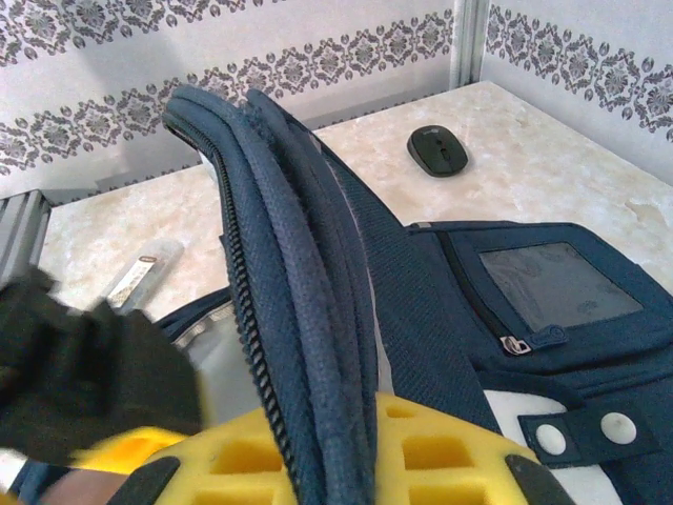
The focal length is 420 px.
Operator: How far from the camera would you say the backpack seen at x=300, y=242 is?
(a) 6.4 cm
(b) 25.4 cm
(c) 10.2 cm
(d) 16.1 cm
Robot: a
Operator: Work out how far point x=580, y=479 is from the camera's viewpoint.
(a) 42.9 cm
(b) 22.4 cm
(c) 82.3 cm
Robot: b
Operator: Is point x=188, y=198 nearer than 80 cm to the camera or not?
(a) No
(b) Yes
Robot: b
